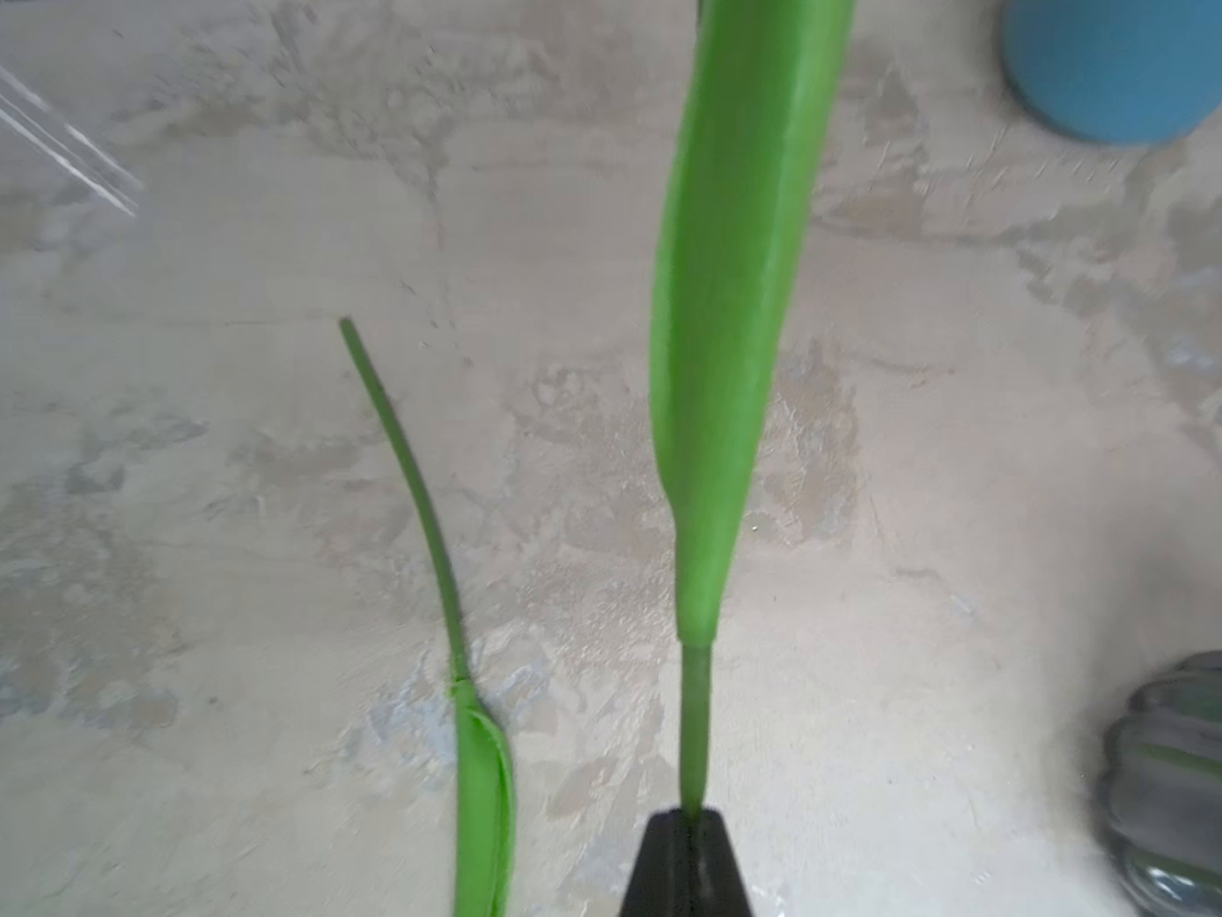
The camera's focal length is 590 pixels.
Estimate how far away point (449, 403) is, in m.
0.247
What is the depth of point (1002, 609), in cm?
22.3
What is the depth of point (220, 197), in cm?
27.4
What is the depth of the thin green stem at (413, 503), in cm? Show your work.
True size ≈ 14.3 cm
Edges: (360, 338), (469, 675)
Apparent size = √((469 − 360)² + (675 − 338)²) = 354 px
Distance = focal length × true size / apparent size = 590 × 14.3 / 354 = 23.8 cm
